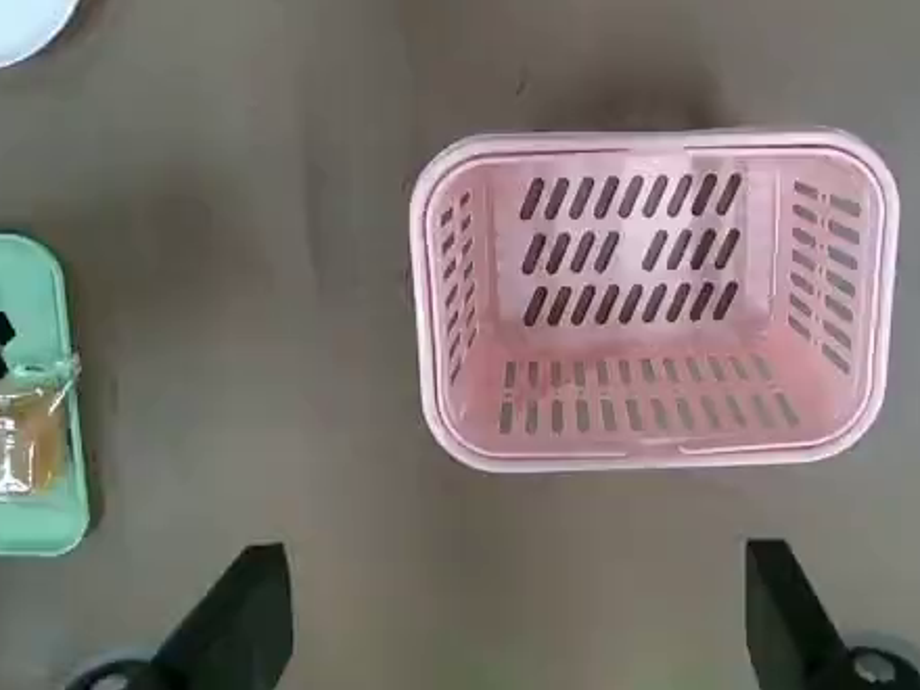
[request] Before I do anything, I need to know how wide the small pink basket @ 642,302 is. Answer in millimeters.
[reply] Probably around 194 millimeters.
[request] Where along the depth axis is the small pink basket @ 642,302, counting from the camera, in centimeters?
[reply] Roughly 62.1 centimeters.
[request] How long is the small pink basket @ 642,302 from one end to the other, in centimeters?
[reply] 27.3 centimeters.
